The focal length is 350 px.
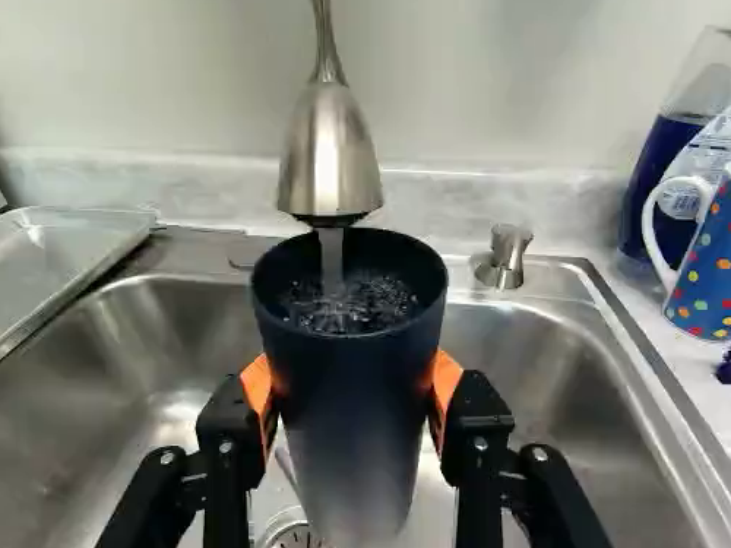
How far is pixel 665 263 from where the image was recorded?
359mm

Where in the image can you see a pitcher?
(357, 383)

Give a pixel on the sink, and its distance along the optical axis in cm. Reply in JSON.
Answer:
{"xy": [570, 354], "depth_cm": 34.7}

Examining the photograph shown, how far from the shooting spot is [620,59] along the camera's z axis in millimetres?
381

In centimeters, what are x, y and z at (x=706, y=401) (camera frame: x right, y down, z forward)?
(27.0, 10.1, 27.7)

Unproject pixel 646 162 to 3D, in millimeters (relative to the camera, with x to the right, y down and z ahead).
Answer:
(279, -110, 363)

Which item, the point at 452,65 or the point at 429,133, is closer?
the point at 452,65

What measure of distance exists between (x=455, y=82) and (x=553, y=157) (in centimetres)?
15.0

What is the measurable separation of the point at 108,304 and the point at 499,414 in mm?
434

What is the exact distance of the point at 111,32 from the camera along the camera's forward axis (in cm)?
40.6

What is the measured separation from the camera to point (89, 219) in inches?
18.99

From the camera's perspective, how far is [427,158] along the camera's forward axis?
454 mm

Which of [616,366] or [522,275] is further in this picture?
[522,275]

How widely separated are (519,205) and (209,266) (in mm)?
390

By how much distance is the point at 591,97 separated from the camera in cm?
40.2

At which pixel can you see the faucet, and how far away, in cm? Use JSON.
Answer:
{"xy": [331, 149], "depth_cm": 15.0}

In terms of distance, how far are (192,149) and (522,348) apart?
1.596 feet

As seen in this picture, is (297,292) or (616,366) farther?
(616,366)

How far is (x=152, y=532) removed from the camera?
9.7 cm

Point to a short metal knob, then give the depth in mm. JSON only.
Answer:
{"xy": [506, 257], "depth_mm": 384}

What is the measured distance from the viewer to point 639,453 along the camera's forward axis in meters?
0.254
